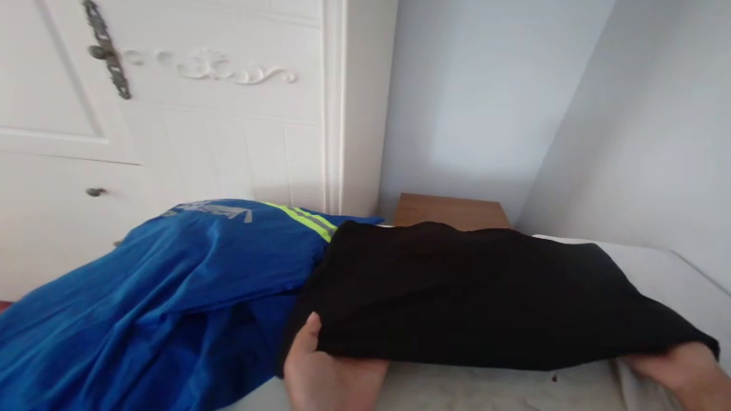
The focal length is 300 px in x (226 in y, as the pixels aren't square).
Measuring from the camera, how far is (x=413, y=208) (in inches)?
50.19

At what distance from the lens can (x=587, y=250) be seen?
50.0cm

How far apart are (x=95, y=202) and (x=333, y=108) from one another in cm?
75.3

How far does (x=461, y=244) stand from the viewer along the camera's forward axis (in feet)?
1.77

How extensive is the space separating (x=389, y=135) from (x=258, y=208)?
2.928 feet

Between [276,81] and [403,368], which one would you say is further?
[276,81]

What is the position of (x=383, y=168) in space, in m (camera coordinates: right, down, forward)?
(0.093, -0.235, 1.403)

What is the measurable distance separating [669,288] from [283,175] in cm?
85.6

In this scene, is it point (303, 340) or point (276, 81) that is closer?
point (303, 340)

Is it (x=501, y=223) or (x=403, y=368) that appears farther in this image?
(x=501, y=223)

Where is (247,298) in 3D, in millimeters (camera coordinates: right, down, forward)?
(-125, 137, 398)

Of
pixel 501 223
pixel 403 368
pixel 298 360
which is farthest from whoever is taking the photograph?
pixel 501 223

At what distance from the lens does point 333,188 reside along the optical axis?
0.80 metres

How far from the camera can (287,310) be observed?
0.42 m

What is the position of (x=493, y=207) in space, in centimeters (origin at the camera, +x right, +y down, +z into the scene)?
(58.0, 1.2, 126.0)

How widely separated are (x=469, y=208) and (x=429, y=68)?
81.2 centimetres

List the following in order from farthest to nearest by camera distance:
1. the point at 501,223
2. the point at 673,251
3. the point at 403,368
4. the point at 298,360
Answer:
the point at 501,223 → the point at 673,251 → the point at 403,368 → the point at 298,360

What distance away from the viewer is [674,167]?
523 millimetres

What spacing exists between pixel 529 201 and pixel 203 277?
52.46 inches

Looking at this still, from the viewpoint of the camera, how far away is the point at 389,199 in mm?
1479

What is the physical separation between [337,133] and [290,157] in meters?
0.14

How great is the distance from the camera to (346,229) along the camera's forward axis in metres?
0.56

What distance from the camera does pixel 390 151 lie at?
137.7cm
